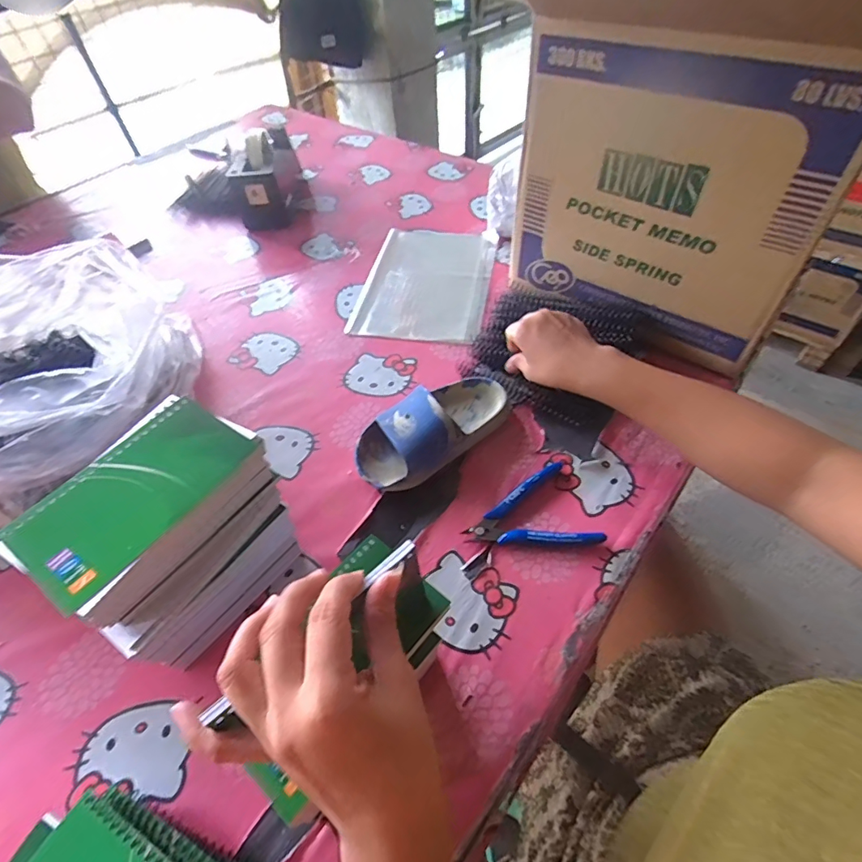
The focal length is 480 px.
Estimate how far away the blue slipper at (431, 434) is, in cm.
48.8
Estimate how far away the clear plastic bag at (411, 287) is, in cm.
69.4
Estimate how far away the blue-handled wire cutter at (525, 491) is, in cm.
43.6
